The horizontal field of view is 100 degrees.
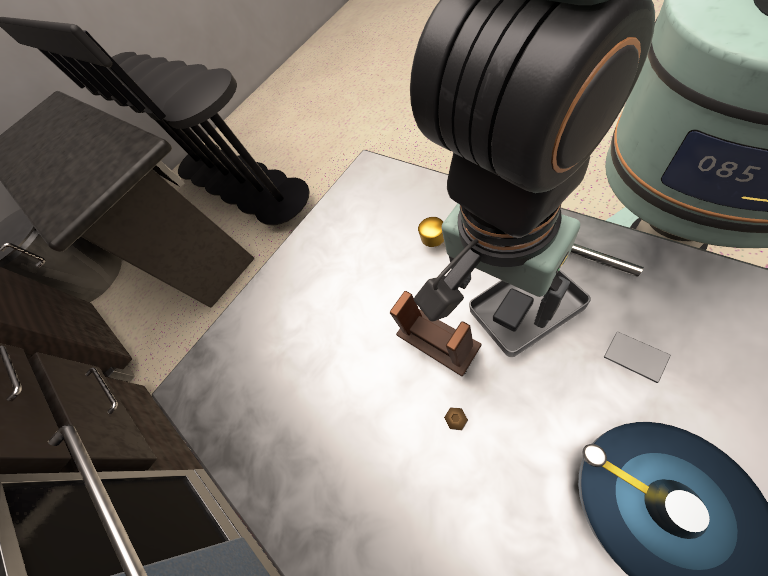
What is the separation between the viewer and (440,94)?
0.142m

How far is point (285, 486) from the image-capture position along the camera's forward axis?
477 millimetres

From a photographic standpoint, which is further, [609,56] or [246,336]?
[246,336]

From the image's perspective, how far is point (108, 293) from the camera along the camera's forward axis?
214.0cm

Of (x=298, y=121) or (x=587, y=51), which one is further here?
(x=298, y=121)

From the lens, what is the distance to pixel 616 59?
113 millimetres

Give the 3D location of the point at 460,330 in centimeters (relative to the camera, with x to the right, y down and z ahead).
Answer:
(9.5, 5.3, 40.2)

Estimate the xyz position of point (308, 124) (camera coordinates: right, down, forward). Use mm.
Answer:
(-557, -1206, 2391)

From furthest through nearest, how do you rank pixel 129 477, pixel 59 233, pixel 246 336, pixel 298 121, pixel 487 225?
pixel 298 121
pixel 59 233
pixel 129 477
pixel 246 336
pixel 487 225

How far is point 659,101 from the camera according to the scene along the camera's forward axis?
0.424 meters

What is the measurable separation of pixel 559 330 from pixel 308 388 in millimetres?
400

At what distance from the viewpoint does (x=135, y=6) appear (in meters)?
2.096

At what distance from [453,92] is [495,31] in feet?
0.079

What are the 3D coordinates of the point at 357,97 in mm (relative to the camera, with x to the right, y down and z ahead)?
(-194, -1394, 2372)

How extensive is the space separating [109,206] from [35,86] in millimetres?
1571

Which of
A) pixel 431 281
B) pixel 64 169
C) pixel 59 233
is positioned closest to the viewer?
pixel 431 281

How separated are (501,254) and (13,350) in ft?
5.667

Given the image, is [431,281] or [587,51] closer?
[587,51]

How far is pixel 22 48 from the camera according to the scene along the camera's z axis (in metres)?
1.826

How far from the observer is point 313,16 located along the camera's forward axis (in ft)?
9.849

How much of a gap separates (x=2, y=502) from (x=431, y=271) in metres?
1.031

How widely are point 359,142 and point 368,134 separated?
83 millimetres

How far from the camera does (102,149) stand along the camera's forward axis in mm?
1339
